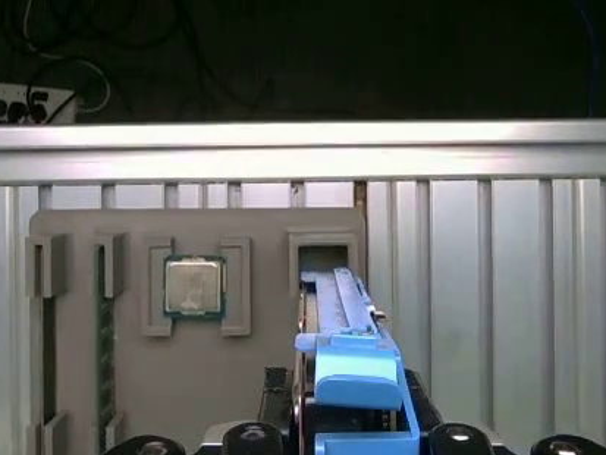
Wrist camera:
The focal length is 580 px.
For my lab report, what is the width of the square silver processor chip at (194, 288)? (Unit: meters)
Looks like 0.037 meters.
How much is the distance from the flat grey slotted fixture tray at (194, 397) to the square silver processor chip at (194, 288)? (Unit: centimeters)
The distance is about 7.1 centimeters.
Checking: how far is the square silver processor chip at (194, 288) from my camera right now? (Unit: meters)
I'd estimate 0.347 meters.
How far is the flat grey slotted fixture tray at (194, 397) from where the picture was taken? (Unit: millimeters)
358 millimeters or so.
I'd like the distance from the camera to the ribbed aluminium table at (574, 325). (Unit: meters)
About 0.373 meters.
